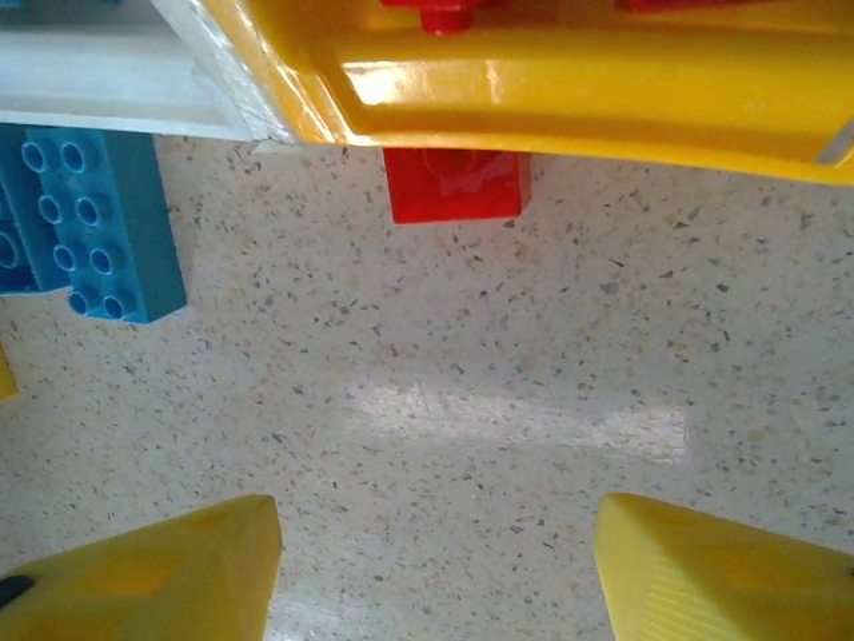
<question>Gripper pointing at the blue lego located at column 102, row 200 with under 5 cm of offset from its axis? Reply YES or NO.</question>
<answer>NO.</answer>
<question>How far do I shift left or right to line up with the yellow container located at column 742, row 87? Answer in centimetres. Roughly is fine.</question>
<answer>Right 5 cm.</answer>
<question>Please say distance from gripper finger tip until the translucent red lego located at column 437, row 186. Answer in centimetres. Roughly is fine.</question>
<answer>Approximately 7 cm.</answer>
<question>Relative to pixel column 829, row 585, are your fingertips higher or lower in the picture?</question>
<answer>Higher.</answer>
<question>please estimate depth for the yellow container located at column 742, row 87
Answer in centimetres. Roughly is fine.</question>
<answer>Approximately 8 cm.</answer>
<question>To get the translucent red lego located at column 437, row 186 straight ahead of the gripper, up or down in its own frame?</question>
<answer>Up.</answer>
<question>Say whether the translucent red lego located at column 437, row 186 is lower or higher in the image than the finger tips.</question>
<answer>Higher.</answer>
